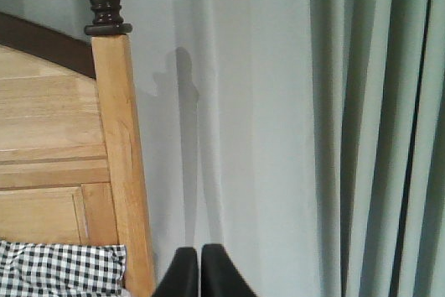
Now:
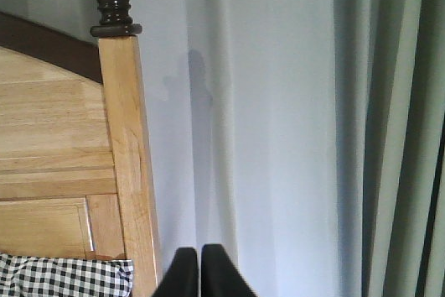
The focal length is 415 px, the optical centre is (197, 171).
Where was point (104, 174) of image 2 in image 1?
[97, 164]
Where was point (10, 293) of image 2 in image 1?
[10, 276]
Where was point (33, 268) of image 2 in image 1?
[31, 254]
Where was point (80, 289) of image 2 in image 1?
[76, 272]
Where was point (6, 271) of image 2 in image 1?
[5, 256]
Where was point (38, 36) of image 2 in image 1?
[35, 35]
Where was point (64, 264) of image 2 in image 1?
[61, 250]
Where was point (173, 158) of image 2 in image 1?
[163, 150]
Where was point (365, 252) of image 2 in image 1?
[344, 238]
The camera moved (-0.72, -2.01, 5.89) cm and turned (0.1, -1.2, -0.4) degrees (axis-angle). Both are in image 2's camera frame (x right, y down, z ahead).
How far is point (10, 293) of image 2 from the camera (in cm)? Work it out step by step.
Match in image 1: (10, 276)
Lens distortion: small
Corrected for the turn = (10, 276) rotated by (-0.1, 1.2, 0.4) degrees = (20, 275)
Parallax in y = 275 - 293 = -18 px
Pixels from centre = 275 - 171 = 104 px
Depth = (focal length · move down - pixels from centre · move ahead) / parallax = (415 · (-2.01) - 104 · 5.89) / (-18) = (-834.15 - 612.56) / (-18) = -1446.71 / (-18) = 80.4 cm
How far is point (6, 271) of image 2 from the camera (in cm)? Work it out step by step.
Match in image 1: (5, 256)
Lens distortion: small
Corrected for the turn = (5, 256) rotated by (-0.1, 1.2, 0.4) degrees = (15, 255)
Parallax in y = 255 - 271 = -16 px
Pixels from centre = 255 - 171 = 84 px
Depth = (focal length · move down - pixels from centre · move ahead) / parallax = (415 · (-2.01) - 84 · 5.89) / (-16) = (-834.15 - 494.76) / (-16) = -1328.91 / (-16) = 83.1 cm
